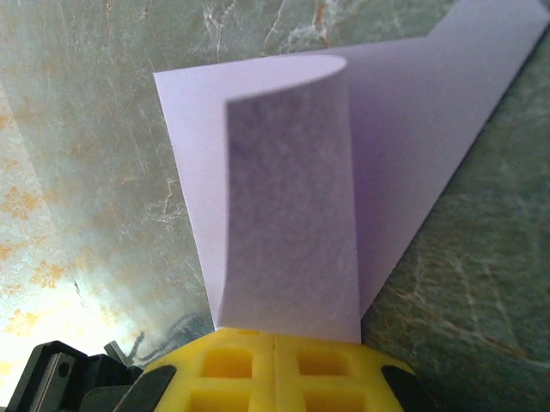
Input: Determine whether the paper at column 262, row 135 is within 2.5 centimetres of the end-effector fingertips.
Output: No.
